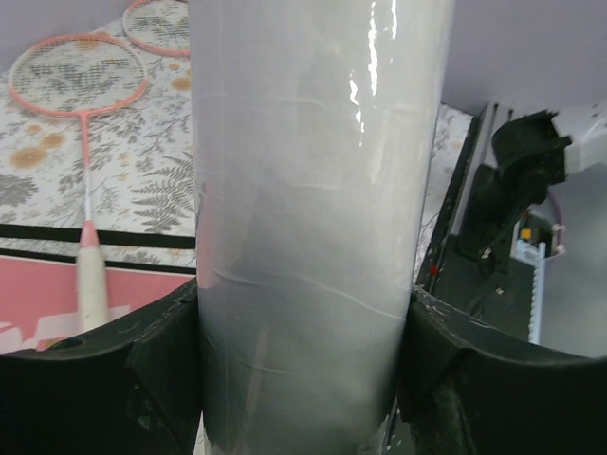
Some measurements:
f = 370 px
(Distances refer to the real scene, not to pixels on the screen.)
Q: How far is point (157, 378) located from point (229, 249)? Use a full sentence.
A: Measured in 3D, the distance from point (157, 378) to point (229, 249) is 3.4 centimetres.
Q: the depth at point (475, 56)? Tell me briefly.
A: Looking through the camera, point (475, 56) is about 68.1 centimetres away.
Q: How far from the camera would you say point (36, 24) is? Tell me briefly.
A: Point (36, 24) has a depth from the camera of 61.3 centimetres.
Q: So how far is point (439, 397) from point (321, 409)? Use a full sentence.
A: In the real scene, point (439, 397) and point (321, 409) are separated by 2.8 centimetres, point to point.
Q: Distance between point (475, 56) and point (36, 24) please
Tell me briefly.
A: The straight-line distance between point (475, 56) and point (36, 24) is 77.0 centimetres.
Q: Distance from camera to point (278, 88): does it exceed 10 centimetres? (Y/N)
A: N
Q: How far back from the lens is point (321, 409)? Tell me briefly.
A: The z-distance from the camera to point (321, 409) is 9.1 centimetres.
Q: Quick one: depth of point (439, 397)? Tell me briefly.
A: Point (439, 397) lies at roughly 8.4 centimetres from the camera.
